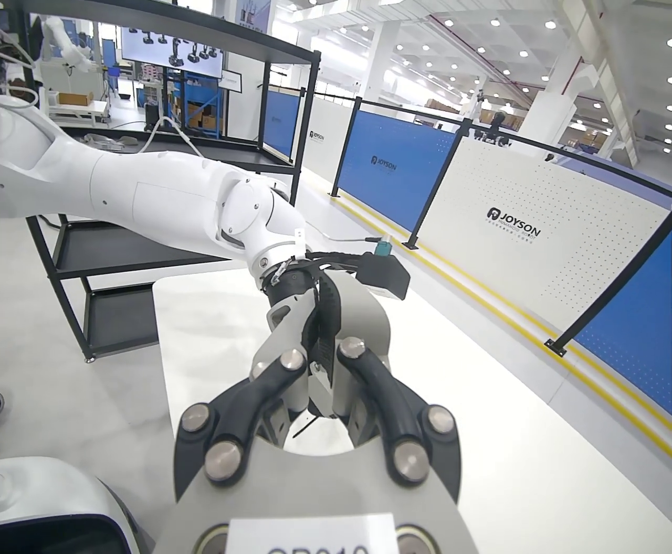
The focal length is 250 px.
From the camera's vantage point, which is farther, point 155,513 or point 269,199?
point 155,513

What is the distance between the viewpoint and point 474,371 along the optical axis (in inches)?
19.22

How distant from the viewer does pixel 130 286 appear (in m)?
1.161

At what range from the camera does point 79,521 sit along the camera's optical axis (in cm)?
31.8

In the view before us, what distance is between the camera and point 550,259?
151.5 cm

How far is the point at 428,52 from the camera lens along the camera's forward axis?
4397 millimetres

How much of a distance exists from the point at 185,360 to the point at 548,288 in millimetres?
1993

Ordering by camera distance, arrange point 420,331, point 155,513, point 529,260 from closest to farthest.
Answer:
point 420,331, point 155,513, point 529,260

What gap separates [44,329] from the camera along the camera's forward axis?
937mm

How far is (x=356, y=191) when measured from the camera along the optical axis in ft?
8.683

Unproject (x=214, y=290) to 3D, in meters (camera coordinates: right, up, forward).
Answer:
(-0.219, -0.028, 0.489)

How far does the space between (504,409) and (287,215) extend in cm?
48.4

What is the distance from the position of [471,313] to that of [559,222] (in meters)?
0.780

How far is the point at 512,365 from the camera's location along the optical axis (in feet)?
4.836

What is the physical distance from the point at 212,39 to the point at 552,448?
47.01 inches

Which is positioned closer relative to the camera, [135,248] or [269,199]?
[269,199]

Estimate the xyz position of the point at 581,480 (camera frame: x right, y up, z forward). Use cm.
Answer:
(39.0, -31.1, 35.1)

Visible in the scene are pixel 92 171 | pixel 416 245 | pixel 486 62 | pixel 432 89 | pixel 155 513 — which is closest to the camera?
pixel 92 171

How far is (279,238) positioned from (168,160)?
142 millimetres

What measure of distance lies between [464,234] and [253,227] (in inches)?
76.85

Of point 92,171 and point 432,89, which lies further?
point 432,89

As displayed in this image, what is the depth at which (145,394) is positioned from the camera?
2.873 feet

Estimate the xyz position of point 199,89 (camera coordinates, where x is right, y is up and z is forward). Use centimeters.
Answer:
(-137.0, 199.2, 258.3)
